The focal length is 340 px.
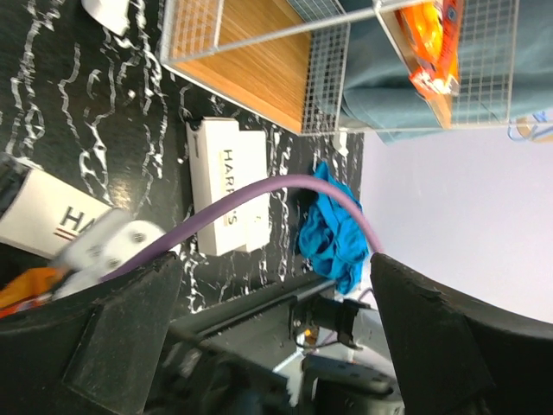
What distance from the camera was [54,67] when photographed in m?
0.280

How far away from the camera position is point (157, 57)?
36.1cm

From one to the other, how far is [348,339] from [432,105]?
43.0cm

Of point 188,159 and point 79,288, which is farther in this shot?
point 188,159

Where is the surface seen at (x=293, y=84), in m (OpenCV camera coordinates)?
(0.026, -0.213, 0.566)

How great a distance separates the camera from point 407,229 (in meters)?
0.911

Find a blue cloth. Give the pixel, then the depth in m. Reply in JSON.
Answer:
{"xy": [333, 230], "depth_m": 0.693}

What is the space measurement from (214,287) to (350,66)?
1.395 feet

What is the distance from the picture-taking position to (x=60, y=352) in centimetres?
6.5

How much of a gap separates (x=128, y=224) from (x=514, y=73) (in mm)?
562

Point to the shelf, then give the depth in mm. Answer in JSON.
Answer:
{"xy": [251, 60], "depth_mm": 469}

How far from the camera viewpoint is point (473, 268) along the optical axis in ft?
2.718

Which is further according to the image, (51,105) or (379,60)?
(379,60)

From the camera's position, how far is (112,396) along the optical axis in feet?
0.284

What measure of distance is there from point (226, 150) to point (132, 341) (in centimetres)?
33.7

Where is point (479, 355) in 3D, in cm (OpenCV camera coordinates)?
(4.1, 2.9, 6.7)

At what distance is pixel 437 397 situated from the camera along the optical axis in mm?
84

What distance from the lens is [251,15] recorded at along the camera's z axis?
1.512ft

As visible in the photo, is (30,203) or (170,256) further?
(30,203)
